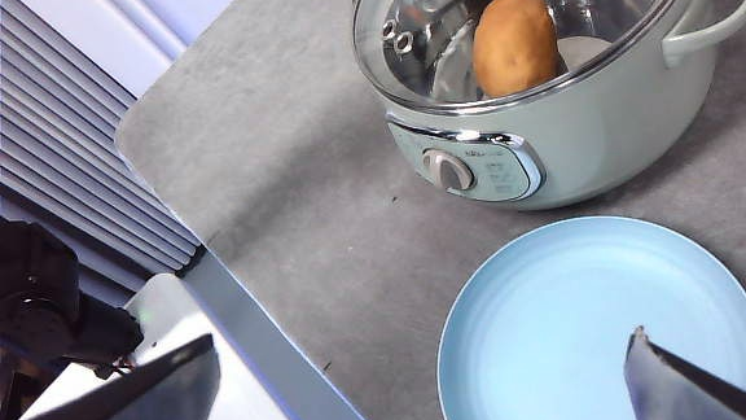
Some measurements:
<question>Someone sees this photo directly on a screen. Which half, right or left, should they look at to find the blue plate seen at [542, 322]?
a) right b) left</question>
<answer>a</answer>
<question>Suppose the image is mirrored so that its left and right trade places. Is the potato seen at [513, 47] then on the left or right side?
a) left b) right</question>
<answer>a</answer>
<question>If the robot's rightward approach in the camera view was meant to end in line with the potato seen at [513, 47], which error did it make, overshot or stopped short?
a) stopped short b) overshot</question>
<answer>a</answer>
